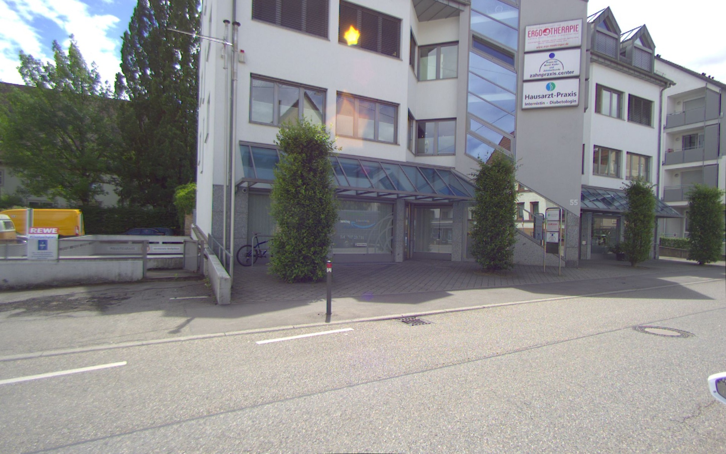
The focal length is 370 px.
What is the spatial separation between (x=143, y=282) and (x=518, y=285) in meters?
9.11

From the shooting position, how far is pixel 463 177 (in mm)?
15542

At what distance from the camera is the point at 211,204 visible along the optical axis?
11.6 metres

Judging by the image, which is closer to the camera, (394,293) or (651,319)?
(651,319)

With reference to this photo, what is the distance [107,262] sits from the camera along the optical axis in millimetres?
8870

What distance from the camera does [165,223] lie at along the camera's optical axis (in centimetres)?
3438

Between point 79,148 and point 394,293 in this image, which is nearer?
point 394,293

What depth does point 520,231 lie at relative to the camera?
14903 millimetres

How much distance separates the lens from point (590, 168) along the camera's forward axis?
826 inches

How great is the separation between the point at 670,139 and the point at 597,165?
16360 mm

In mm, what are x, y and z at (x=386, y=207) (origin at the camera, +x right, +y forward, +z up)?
(824, 14789, 846)

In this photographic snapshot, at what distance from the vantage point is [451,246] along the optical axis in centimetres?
1581

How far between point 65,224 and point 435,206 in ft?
78.8

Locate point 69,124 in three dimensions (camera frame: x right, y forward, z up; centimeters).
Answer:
(-2783, 3491, 950)

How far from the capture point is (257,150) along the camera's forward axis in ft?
41.3

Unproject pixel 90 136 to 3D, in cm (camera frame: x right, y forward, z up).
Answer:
(-2507, 3389, 819)

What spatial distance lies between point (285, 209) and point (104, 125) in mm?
33753

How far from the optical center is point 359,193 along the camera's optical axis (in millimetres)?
14084

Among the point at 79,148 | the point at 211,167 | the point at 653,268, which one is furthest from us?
the point at 79,148

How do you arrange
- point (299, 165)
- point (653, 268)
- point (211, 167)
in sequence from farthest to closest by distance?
point (653, 268), point (211, 167), point (299, 165)

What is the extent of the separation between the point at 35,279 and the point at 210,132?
5.77m

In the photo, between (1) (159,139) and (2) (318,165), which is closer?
(2) (318,165)

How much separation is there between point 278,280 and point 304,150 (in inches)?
124
